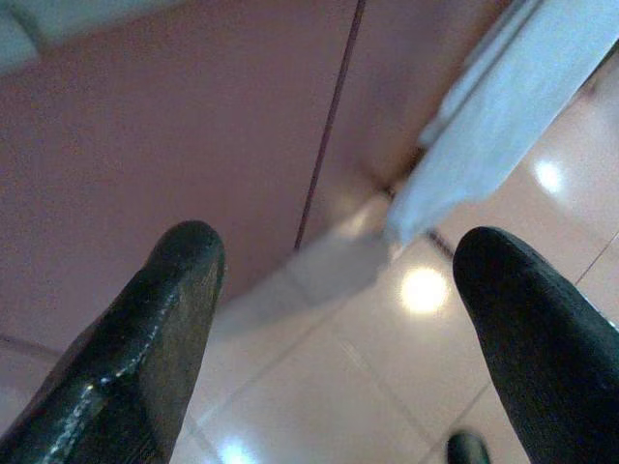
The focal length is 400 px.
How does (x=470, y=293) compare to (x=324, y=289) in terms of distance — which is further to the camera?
(x=324, y=289)

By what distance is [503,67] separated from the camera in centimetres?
38.6

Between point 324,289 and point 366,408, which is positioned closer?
point 366,408

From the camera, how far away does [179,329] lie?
70 millimetres

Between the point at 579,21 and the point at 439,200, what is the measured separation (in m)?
0.287

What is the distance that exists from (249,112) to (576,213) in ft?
2.950

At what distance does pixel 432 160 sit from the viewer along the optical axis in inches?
20.42

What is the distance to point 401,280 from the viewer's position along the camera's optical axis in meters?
0.805

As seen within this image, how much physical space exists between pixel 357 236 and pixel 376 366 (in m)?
0.269

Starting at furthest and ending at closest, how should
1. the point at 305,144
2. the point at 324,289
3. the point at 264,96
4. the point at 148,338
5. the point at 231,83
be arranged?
the point at 324,289
the point at 305,144
the point at 264,96
the point at 231,83
the point at 148,338

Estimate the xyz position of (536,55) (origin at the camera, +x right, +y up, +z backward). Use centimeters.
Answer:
(21.5, 16.8, -36.9)

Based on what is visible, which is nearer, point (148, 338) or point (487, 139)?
point (148, 338)

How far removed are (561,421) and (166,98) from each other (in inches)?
9.50

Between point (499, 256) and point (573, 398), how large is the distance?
34 mm

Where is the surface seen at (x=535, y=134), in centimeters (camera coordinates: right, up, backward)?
(27.3, 11.8, -47.2)

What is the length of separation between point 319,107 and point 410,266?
1.714 ft

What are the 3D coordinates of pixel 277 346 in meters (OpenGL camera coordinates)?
(-0.065, -0.217, -0.727)

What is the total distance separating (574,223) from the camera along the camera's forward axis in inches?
35.04

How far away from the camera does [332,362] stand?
723 mm

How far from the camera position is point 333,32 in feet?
0.977

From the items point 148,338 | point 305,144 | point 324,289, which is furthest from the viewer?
point 324,289

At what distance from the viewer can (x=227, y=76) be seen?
0.255 m

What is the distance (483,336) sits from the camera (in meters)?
0.090
